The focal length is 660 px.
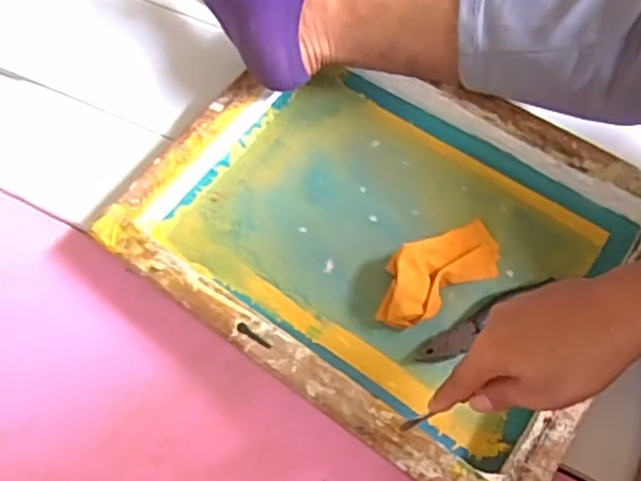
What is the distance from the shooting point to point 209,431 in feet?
1.853

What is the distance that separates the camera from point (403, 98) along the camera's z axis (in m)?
0.729

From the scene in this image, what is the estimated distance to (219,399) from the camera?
57.7 cm

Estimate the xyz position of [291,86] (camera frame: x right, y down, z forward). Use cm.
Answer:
(-2.9, -15.4, 66.7)

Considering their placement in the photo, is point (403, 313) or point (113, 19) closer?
point (403, 313)

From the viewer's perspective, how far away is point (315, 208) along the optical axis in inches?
26.28

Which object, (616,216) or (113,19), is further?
(113,19)

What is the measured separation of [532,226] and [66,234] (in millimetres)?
456

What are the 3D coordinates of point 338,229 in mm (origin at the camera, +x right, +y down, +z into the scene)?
(18, -11, 655)

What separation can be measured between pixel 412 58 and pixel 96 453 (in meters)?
0.458

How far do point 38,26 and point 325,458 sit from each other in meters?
0.594

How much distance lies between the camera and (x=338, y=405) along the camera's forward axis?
53.8 centimetres

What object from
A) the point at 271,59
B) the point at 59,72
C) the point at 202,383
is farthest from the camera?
the point at 59,72

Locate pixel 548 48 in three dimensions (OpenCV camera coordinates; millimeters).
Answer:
(197, -165, 568)

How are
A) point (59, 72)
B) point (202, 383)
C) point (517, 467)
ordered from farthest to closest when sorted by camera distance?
1. point (59, 72)
2. point (202, 383)
3. point (517, 467)

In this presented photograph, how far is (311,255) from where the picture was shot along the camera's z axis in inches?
25.33

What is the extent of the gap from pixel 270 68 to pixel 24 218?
0.286 metres

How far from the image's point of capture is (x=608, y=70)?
21.84 inches

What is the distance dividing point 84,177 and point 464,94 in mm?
397

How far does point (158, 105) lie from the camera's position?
72.8cm

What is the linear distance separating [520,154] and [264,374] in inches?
13.18

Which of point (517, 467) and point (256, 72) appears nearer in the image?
point (517, 467)

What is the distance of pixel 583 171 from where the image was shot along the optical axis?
62.6 centimetres
